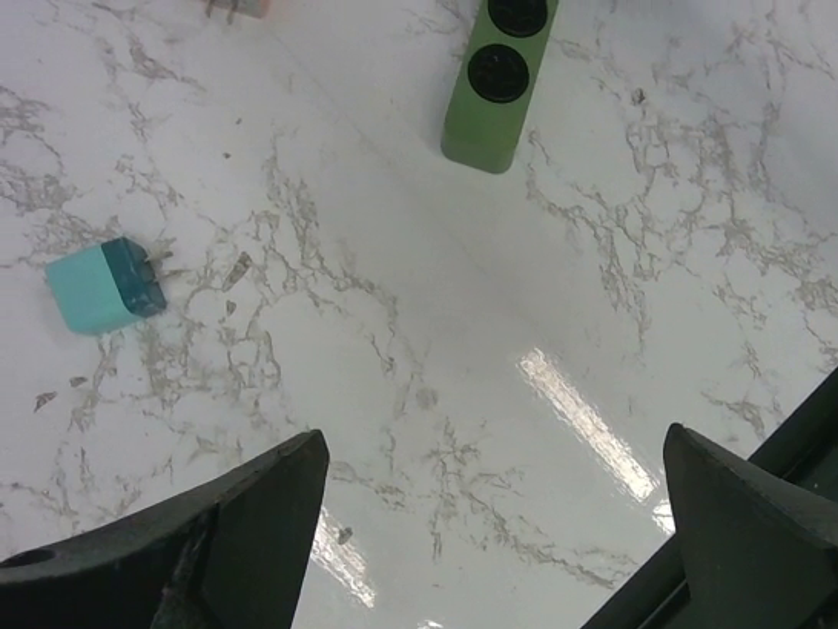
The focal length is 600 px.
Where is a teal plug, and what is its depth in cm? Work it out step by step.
Pixel: (103, 284)
Edge pixels: (90, 247), (120, 327)
Apparent size = √((120 - 90)² + (327 - 247)²) = 85 px
Real size ≈ 4.5 cm
Depth = focal length × real size / apparent size = 600 × 4.5 / 85 = 31.8 cm
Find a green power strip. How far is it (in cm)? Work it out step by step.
Pixel: (502, 60)
Edge pixels: (461, 68), (532, 88)
Apparent size = √((532 - 461)² + (88 - 68)²) = 74 px
Real size ≈ 4.4 cm
Depth = focal length × real size / apparent size = 600 × 4.4 / 74 = 35.7 cm
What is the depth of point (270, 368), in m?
0.353
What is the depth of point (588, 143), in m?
0.395
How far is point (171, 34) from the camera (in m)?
0.360
